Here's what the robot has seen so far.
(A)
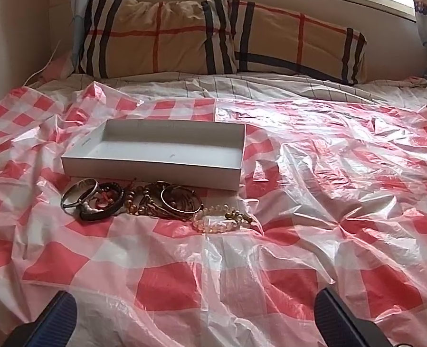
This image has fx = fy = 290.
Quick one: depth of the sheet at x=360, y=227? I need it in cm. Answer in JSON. {"estimate_cm": 32.5}
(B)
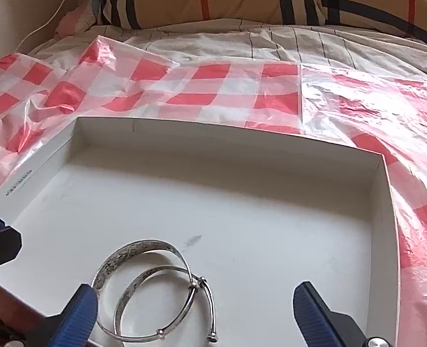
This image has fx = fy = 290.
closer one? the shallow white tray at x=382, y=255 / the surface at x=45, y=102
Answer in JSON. {"estimate": "shallow white tray at x=382, y=255"}
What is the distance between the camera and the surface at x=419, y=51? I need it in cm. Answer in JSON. {"estimate_cm": 49.6}
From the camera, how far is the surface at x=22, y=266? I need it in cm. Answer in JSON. {"estimate_cm": 17.8}
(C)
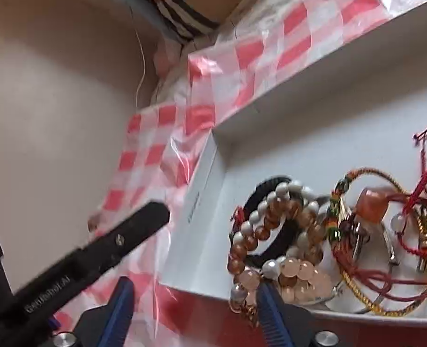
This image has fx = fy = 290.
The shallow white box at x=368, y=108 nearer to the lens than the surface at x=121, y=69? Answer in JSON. {"estimate": true}
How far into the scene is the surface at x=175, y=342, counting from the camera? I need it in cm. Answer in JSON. {"estimate_cm": 23.2}
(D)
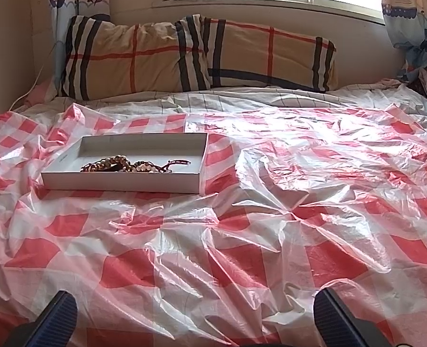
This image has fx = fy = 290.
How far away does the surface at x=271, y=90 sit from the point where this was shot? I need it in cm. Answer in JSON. {"estimate_cm": 104.8}
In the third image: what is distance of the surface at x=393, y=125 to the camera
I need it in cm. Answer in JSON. {"estimate_cm": 16.1}
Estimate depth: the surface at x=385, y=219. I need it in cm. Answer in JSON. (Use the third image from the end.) {"estimate_cm": 16.1}
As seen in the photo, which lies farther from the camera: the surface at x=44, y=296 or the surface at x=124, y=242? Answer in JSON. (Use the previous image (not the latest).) {"estimate": "surface at x=124, y=242"}
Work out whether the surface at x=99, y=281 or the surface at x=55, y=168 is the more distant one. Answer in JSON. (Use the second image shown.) {"estimate": "surface at x=55, y=168"}
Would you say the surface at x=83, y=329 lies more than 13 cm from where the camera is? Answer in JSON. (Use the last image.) {"estimate": true}
